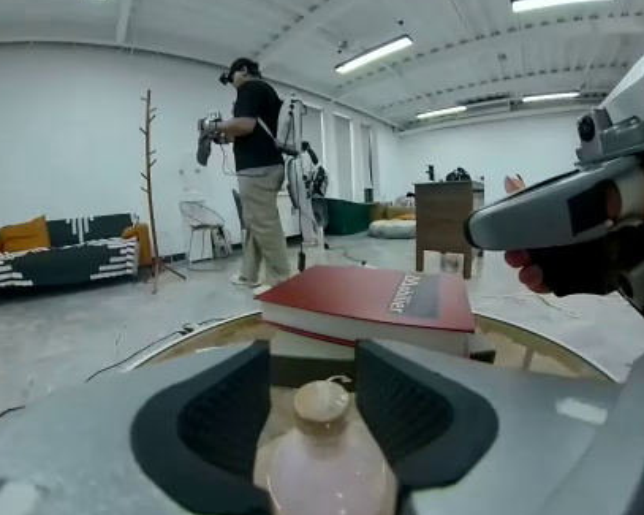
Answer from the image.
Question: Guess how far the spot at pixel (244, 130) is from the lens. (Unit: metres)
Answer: 1.270

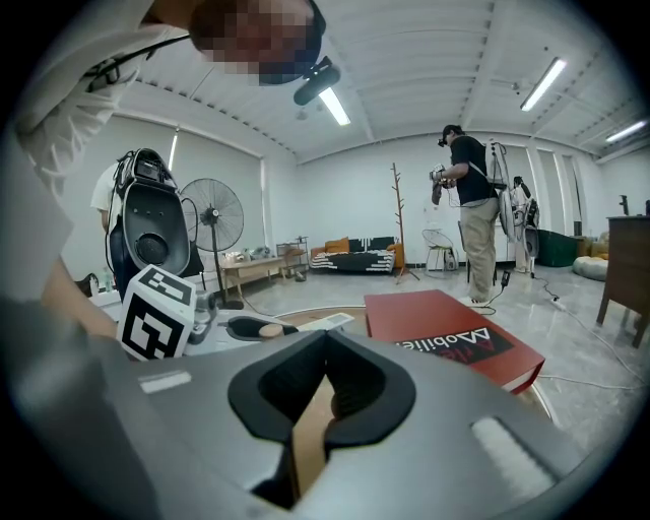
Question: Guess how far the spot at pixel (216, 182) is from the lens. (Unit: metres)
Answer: 1.312

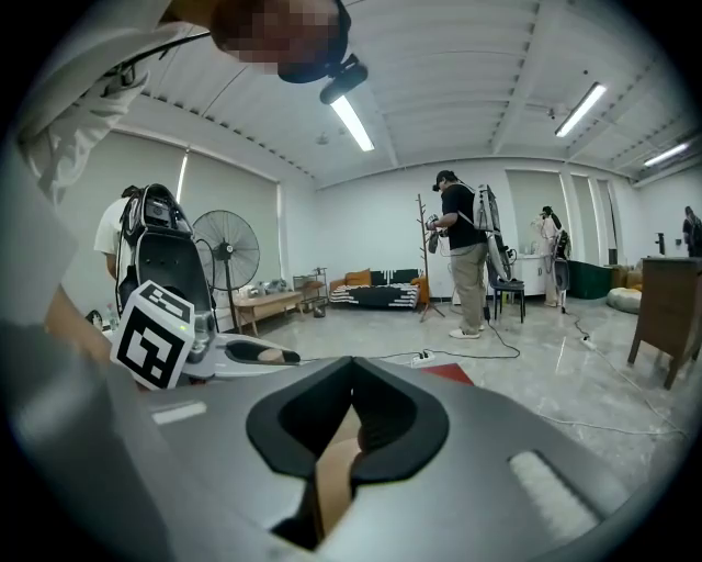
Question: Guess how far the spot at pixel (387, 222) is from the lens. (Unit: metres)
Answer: 3.105

